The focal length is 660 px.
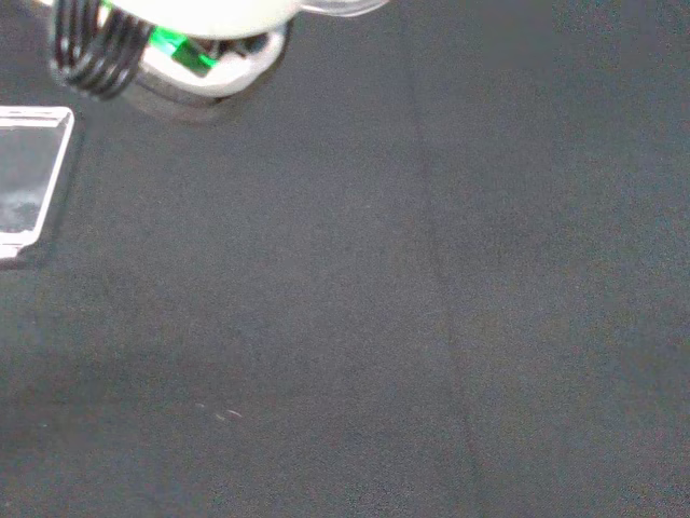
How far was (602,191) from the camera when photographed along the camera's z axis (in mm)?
370

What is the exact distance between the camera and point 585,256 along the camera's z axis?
13.43 inches

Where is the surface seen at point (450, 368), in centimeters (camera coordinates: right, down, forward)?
(4.6, 4.9, 29.7)

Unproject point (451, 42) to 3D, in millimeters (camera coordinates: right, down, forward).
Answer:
(70, -147, 448)

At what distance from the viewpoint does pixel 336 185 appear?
362 millimetres

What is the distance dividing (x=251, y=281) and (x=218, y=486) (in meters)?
0.099

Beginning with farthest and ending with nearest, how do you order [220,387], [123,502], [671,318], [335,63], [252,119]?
[335,63] → [252,119] → [671,318] → [220,387] → [123,502]

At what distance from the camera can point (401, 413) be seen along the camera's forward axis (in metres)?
0.282

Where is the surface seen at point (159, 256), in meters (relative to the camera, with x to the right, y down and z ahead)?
(-0.093, -0.002, 0.326)

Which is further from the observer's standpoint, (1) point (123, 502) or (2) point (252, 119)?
(2) point (252, 119)

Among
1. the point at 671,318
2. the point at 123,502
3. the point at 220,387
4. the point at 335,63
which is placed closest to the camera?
the point at 123,502

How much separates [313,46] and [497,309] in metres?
0.224

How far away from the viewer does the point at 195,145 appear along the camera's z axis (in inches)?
14.74

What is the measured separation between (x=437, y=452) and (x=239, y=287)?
119 millimetres

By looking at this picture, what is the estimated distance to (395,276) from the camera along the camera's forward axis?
326 mm

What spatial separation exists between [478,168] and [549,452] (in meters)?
0.166

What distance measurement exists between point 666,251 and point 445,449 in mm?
166

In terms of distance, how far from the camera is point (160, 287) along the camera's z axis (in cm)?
31.4

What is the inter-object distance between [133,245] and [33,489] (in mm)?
121

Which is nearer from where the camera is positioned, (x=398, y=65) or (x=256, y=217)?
(x=256, y=217)

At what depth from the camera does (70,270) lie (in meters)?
0.317

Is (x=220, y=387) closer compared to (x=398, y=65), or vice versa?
(x=220, y=387)

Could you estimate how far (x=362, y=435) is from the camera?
276mm
